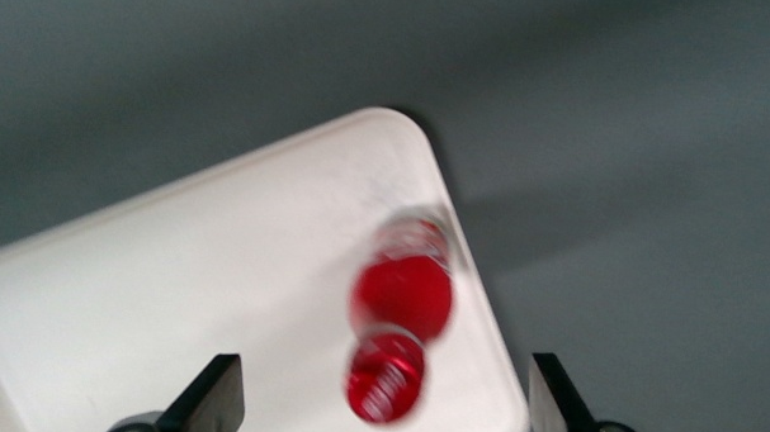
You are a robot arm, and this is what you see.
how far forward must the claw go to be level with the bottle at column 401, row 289 0.069 m.
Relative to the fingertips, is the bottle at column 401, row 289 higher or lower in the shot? Higher.
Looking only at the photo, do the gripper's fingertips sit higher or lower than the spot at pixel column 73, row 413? Higher.
